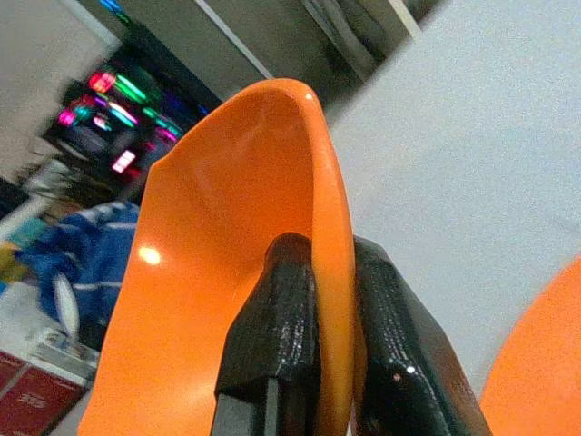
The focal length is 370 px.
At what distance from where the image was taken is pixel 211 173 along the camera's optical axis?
16.5 cm

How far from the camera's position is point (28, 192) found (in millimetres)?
954

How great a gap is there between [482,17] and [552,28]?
5.16 inches

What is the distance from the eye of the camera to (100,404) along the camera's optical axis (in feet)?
0.57

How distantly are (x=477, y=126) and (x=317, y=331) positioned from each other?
322 millimetres

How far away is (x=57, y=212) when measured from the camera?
3.028 ft

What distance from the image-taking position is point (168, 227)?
0.622 feet

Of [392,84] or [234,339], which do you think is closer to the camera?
[234,339]

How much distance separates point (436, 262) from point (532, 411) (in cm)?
11.6

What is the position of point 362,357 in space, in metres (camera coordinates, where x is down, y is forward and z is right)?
(0.022, 0.058, 0.011)

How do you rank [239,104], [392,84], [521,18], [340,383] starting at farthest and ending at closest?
[392,84]
[521,18]
[239,104]
[340,383]

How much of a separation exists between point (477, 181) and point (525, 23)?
211mm

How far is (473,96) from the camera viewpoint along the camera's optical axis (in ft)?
1.17

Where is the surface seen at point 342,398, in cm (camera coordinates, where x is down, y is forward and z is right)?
(3.0, 6.1, 0.8)

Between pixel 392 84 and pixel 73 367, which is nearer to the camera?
pixel 392 84

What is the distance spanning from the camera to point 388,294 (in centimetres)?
6.3

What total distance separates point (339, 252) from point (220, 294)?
0.12 m

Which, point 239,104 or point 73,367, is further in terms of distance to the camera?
point 73,367

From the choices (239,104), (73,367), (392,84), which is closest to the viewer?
(239,104)

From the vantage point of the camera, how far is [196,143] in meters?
0.16

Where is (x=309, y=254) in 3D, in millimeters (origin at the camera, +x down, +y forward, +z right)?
(7, 73, 3)

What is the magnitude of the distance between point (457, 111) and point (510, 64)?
0.200ft

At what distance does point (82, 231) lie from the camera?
68.6 centimetres
